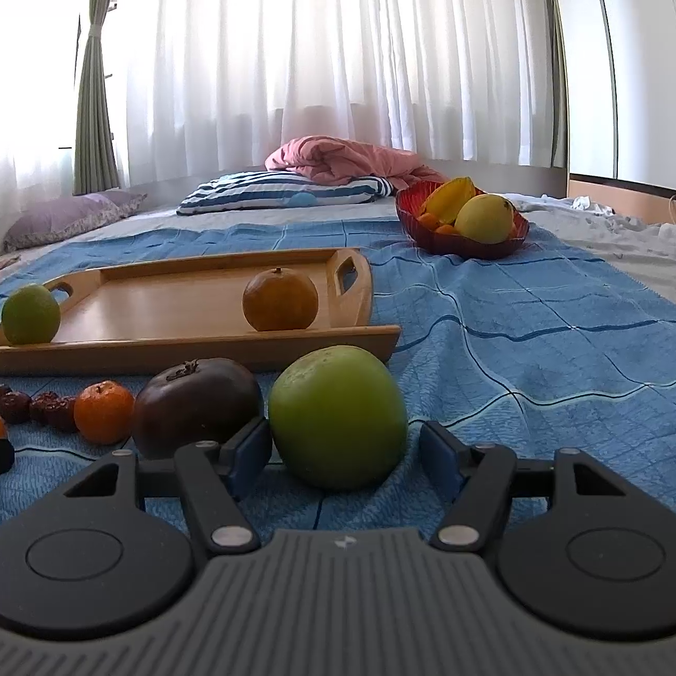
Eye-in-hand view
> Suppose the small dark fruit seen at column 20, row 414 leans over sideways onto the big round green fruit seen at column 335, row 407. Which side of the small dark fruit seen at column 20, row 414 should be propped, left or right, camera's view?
Right.
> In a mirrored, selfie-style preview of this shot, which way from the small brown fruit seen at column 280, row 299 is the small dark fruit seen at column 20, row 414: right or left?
Right.
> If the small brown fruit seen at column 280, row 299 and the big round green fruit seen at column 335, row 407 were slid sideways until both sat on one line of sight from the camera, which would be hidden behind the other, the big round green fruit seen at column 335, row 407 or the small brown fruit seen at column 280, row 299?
The small brown fruit.
